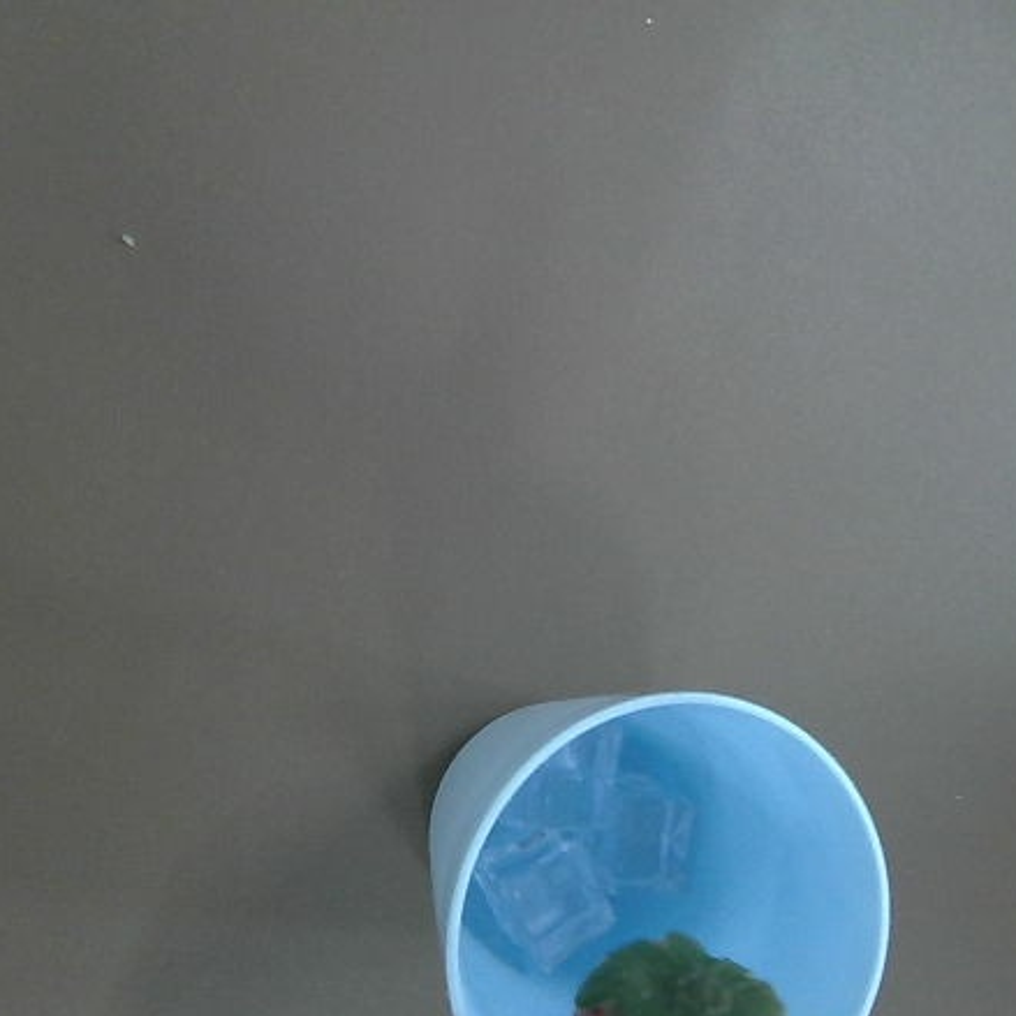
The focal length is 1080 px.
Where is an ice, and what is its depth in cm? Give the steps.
Location: (540, 880)
Endpoints: (520, 840), (575, 950)
Size in the image = sqrt((575 - 520)^2 + (950 - 840)^2) = 123 px
Real size ≈ 2.7 cm
Depth = focal length * real size / size in the image = 1080 * 2.7 / 123 = 23.7 cm
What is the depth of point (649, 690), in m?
0.26
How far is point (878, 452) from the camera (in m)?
0.28
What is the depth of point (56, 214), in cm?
22.2
